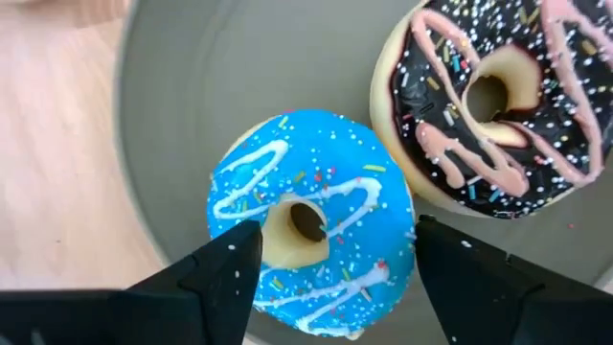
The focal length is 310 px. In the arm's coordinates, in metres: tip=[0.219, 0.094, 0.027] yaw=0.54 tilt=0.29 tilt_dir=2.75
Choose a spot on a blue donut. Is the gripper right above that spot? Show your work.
Blue donut: at (308, 225)
Where the gripper would land: (338, 226)
Gap right in the picture ≈ -0.012 m
Gap up in the picture ≈ -0.002 m
Picture right, in the arm's axes = (cos(yaw), sin(yaw)) = (cos(0.54), sin(0.54)) = (0.858, 0.514)
Picture up, in the arm's axes = (-sin(yaw), cos(yaw)) = (-0.514, 0.858)
Move = gap right × picture right + gap up × picture up = -0.012 × (0.858, 0.514) + (-0.002) × (-0.514, 0.858) = (-0.009, -0.008) m
Target = tip + move = (0.219, 0.094) + (-0.009, -0.008) = (0.210, 0.086) m
Distance to move = √((-0.009)² + (-0.008)²) = 0.012 m
Lined up (within 0.02 m)? 0.012 < 0.02, so yes
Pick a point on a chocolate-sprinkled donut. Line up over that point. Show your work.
Chocolate-sprinkled donut: at (493, 100)
Where the gripper would land: (338, 226)
Gap right in the picture ≈ 0.055 m
Gap up in the picture ≈ 0.045 m
Picture right, in the arm's axes = (cos(yaw), sin(yaw)) = (cos(0.54), sin(0.54)) = (0.858, 0.514)
Picture up, in the arm's axes = (-sin(yaw), cos(yaw)) = (-0.514, 0.858)
Move = gap right × picture right + gap up × picture up = 0.055 × (0.858, 0.514) + 0.045 × (-0.514, 0.858) = (0.024, 0.067) m
Target = tip + move = (0.219, 0.094) + (0.024, 0.067) = (0.243, 0.161) m
Distance to move = √(0.024² + 0.067²) = 0.071 m
Already lined up (within 0.02 m)? 0.071 ≥ 0.02, so no
